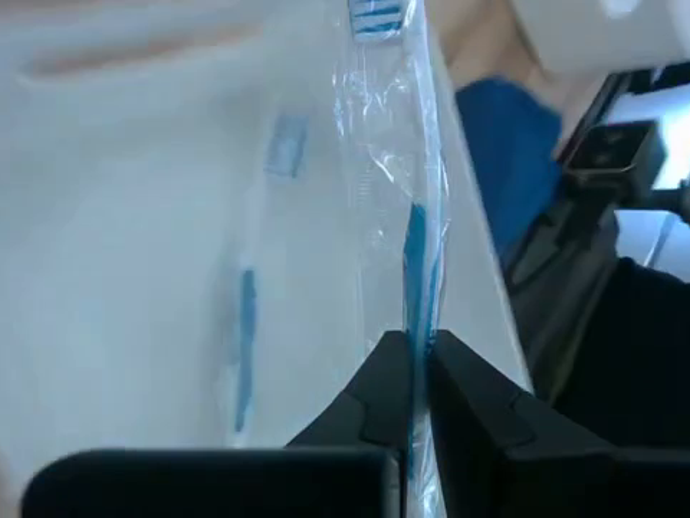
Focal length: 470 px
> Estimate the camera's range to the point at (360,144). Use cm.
About 22.1 centimeters.
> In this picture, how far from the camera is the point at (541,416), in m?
About 0.064 meters.
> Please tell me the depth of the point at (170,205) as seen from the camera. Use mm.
About 179 millimeters.
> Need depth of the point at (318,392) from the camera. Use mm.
About 213 millimeters.
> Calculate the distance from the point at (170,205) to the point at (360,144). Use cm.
About 9.0 centimeters.
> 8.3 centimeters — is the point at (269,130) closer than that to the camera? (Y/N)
N.
